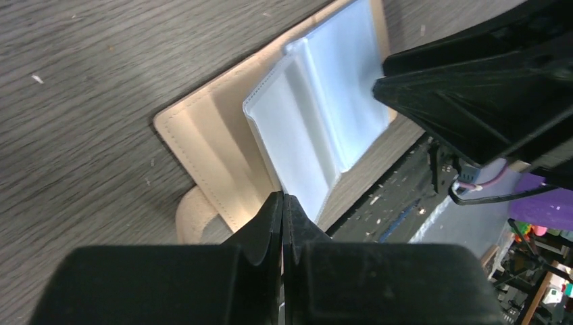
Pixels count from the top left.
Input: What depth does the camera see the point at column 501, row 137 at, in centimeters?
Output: 15.7
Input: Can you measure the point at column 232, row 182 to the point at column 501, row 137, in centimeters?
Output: 14.9
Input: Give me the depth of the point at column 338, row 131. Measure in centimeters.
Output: 19.1
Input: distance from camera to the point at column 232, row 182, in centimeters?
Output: 15.8
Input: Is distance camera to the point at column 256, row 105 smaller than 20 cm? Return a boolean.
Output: True
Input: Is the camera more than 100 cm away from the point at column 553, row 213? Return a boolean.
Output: False
